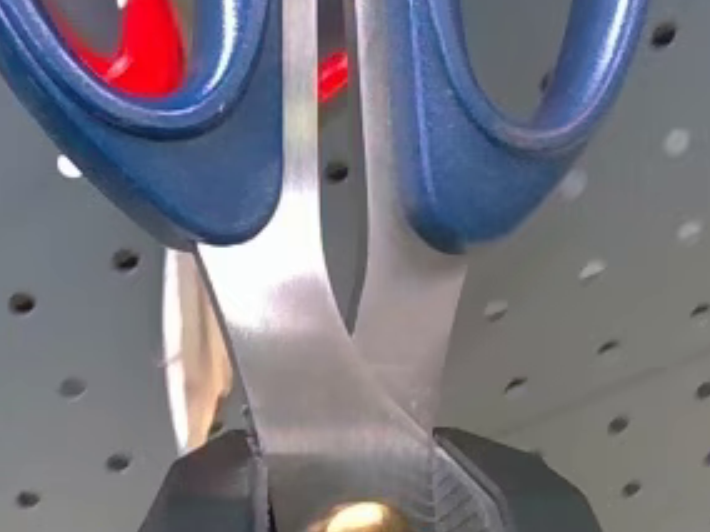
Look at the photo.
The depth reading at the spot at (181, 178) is 9.1 cm.
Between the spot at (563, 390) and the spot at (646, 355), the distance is 2.2 cm.
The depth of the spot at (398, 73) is 10.0 cm.
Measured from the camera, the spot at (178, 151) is 9.1 cm away.
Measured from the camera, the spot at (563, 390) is 25.4 cm away.
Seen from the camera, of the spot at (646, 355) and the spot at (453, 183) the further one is the spot at (646, 355).
